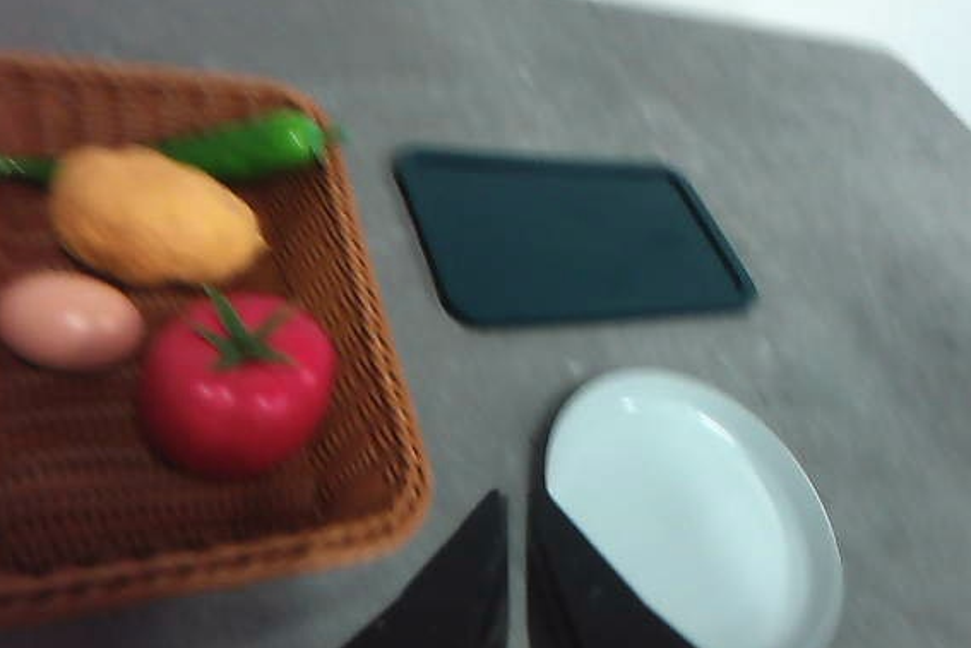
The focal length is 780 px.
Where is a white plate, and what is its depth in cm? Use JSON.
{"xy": [713, 515], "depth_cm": 46.4}
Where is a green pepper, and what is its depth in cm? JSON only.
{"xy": [250, 143], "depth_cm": 41.7}
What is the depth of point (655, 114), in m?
0.748
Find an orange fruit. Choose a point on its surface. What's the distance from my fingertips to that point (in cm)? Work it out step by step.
Where the fingertips would meet: pixel (524, 511), depth ≈ 12.3 cm
Orange fruit: pixel (148, 216), depth ≈ 36.0 cm
Ahead = object depth - fingertip depth = 36.0 - 12.3 = 23.7 cm
Right of the fingertips ≈ -17.1 cm
Down from the fingertips ≈ -7.9 cm
Straight-line distance = sqrt(ahead^2 + right^2 + down^2) = sqrt(23.7^2 + (-17.1)^2 + (-7.9)^2) = 30.3 cm
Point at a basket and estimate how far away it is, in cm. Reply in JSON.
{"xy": [370, 496], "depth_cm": 34.0}
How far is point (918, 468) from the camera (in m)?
0.572
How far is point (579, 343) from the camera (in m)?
0.514
